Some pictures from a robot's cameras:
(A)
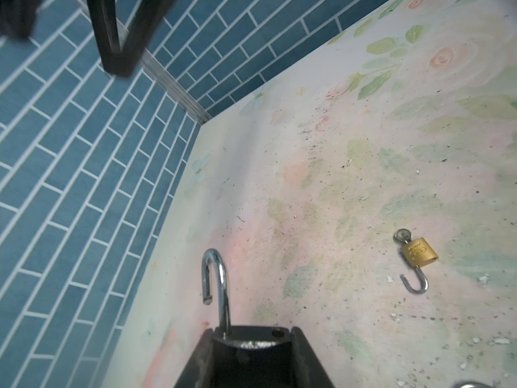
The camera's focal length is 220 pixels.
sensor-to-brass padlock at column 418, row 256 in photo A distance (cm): 19.5
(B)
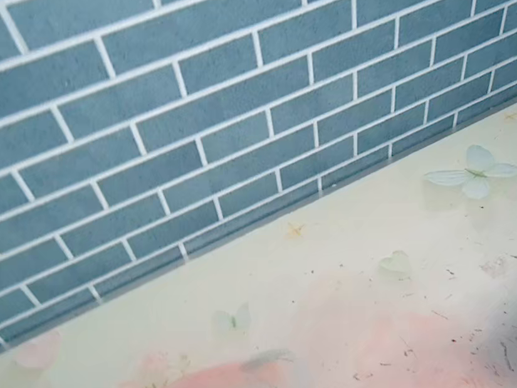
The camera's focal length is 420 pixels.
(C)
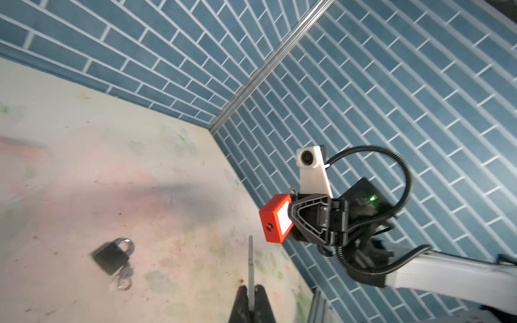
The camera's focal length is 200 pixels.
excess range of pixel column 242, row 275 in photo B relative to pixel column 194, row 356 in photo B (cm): 7.6
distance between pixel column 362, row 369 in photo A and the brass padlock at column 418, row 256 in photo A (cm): 10.5
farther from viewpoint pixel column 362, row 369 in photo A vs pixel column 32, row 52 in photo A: pixel column 32, row 52 in photo A
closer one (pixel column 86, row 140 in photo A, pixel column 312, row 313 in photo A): pixel column 312, row 313 in photo A
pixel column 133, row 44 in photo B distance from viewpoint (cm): 44.2
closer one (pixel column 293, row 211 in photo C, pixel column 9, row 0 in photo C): pixel column 293, row 211 in photo C
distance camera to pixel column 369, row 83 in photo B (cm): 58.4
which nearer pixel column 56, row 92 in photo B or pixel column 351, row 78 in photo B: pixel column 56, row 92 in photo B
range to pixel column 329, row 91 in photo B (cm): 56.2
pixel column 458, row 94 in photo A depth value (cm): 26.0
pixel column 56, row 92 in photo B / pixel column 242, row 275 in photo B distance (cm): 26.2
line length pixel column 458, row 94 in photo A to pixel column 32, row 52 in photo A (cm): 75.1
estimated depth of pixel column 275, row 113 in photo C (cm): 81.3
